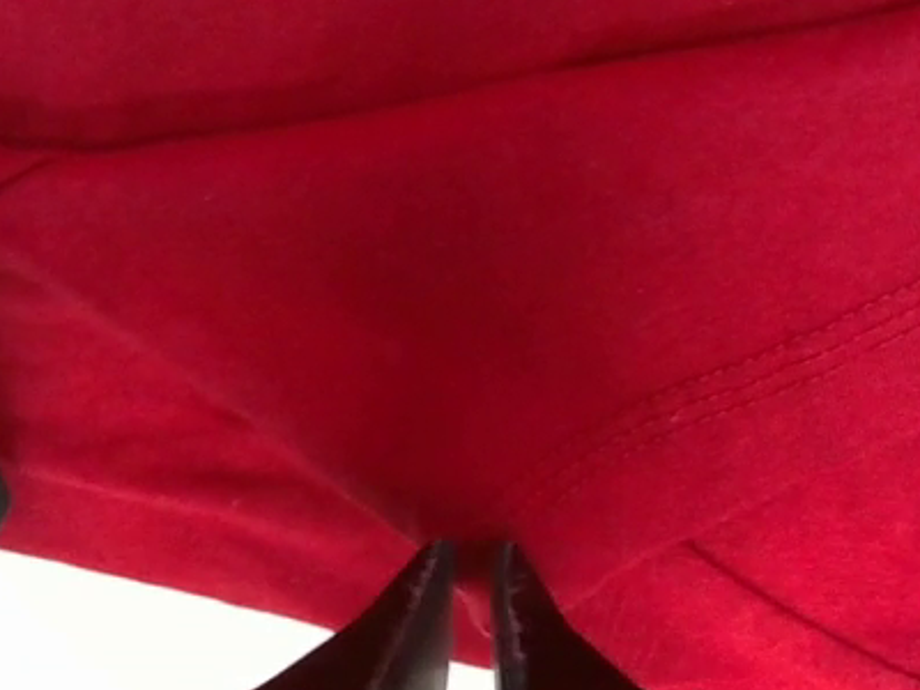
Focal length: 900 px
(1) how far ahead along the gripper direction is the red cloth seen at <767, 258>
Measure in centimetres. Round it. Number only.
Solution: 2
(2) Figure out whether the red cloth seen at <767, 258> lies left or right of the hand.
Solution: right
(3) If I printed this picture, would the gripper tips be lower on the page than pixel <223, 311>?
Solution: yes
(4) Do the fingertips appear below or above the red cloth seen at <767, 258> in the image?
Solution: below
